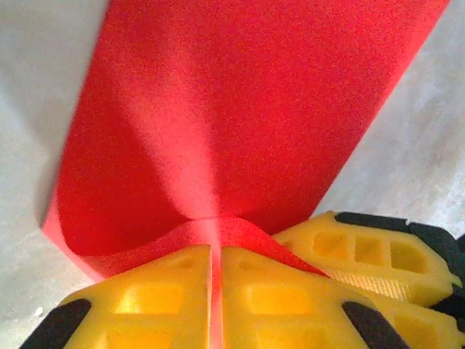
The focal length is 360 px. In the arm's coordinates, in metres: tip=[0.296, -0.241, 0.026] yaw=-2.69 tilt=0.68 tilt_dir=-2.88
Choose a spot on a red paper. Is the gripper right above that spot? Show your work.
Red paper: at (263, 28)
Going straight down, the gripper lands at: (193, 238)
Error right in the picture ~ 0.022 m
Error up in the picture ~ 0.054 m
Picture right, in the arm's axes = (cos(yaw), sin(yaw)) = (cos(-2.69), sin(-2.69)) = (-0.900, -0.436)
Picture up, in the arm's axes = (-sin(yaw), cos(yaw)) = (0.436, -0.900)
Move = error right * picture right + error up * picture up = 0.022 * (-0.900, -0.436) + 0.054 * (0.436, -0.900) = (0.004, -0.058) m
Target = tip + move = (0.296, -0.241) + (0.004, -0.058) = (0.300, -0.299) m
Distance to move = sqrt(0.004**2 + (-0.058)**2) = 0.058 m
Lined up (within 0.02 m)? 0.058 >= 0.02, so no
